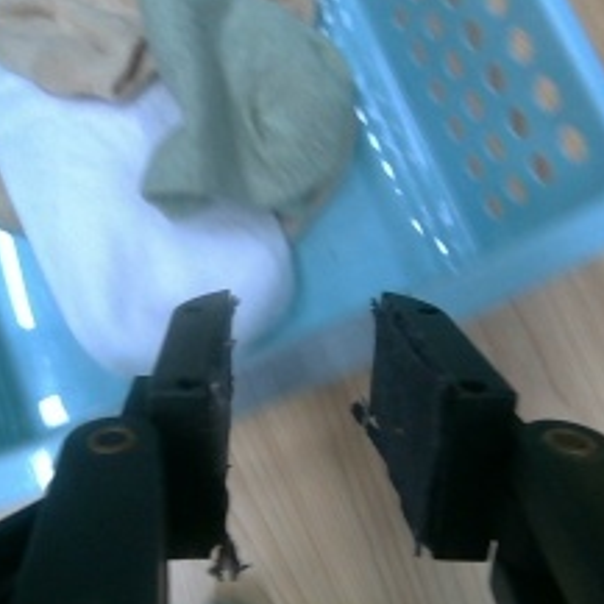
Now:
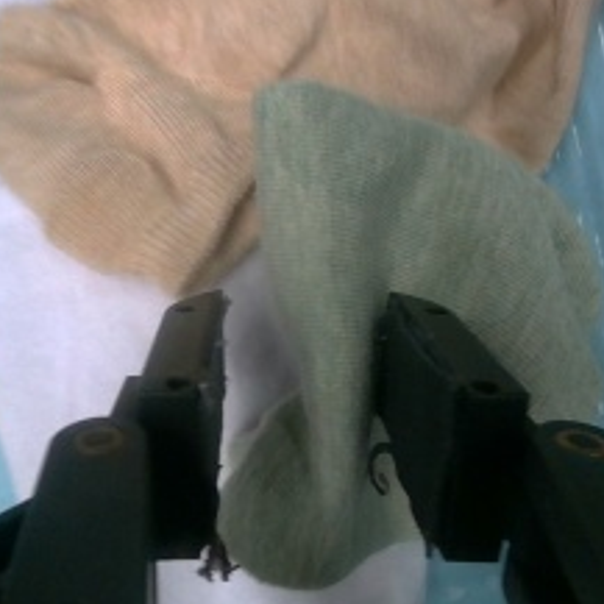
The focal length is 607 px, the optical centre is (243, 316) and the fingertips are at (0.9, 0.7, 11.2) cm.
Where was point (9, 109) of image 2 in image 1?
[7, 31]
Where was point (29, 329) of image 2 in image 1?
[29, 147]
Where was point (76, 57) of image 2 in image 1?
[42, 2]
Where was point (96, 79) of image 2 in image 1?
[54, 15]
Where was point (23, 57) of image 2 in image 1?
[12, 9]
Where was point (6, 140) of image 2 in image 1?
[7, 44]
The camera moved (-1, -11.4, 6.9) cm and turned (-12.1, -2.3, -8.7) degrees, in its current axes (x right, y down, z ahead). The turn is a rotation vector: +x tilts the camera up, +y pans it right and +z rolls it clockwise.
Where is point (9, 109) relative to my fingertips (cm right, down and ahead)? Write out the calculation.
Match in image 1: (7, 31)
Lens distortion: small
With the camera's turn undone = (7, 31) rotated by (12.1, 2.3, 8.7) degrees = (65, -176)
Shift in y = -176 - 109 = -285 px
Pixels from centre = -176 - 316 = -492 px
Depth = (focal length * move down - pixels from centre * move ahead) / shift = (607 * (-11.4) - (-492) * 6.9) / (-285) = (-6919.8 - (-3394.8)) / (-285) = -3525 / (-285) = 12.4 cm
Right of the camera = (x - centre x) * depth / focal length = (9 - 243) * 12.4 / 607 = -4.8 cm
Down from the camera = (y - centre y) * depth / focal length = (109 - 316) * 12.4 / 607 = -4.2 cm
From the fingertips = (right, down, depth) - fingertips = (-4.8, -4.2, 12.4) - (0.9, 0.7, 11.2) = (-5.7, -4.9, 1.2) cm
Is that point where the fingertips would close? no
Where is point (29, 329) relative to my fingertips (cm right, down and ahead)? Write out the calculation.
Match in image 1: (29, 147)
Lens distortion: small
With the camera's turn undone = (29, 147) rotated by (12.1, 2.3, 8.7) degrees = (78, -31)
Shift in y = -31 - 329 = -360 px
Pixels from centre = -31 - 316 = -347 px
Depth = (focal length * move down - pixels from centre * move ahead) / shift = (607 * (-11.4) - (-347) * 6.9) / (-360) = (-6919.8 - (-2394.3)) / (-360) = -4525.5 / (-360) = 12.6 cm
Right of the camera = (x - centre x) * depth / focal length = (29 - 243) * 12.6 / 607 = -4.4 cm
Down from the camera = (y - centre y) * depth / focal length = (329 - 316) * 12.6 / 607 = 0.3 cm
From the fingertips = (right, down, depth) - fingertips = (-4.4, 0.3, 12.6) - (0.9, 0.7, 11.2) = (-5.3, -0.4, 1.4) cm
Is that point where the fingertips would close? no
